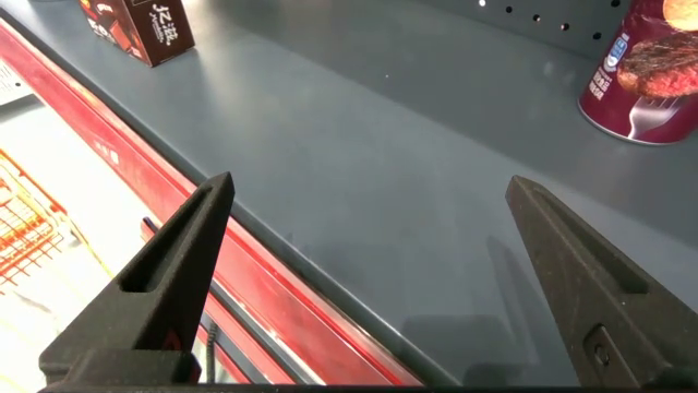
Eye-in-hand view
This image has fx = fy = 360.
From this vantage point, how far off is the red can at (645, 75)?
22.6 centimetres.

Report the depth value at the brown box at (147, 26).
28.2 centimetres.

Is it point (130, 82) or the grey shelf board at (360, 130) that's closer to the camera?
The grey shelf board at (360, 130).

If I'm looking through this camera, how far away is point (216, 195)?
10.7 centimetres.

How far is the grey shelf board at (360, 130) to the red can at (645, 75)?
18.8 centimetres.

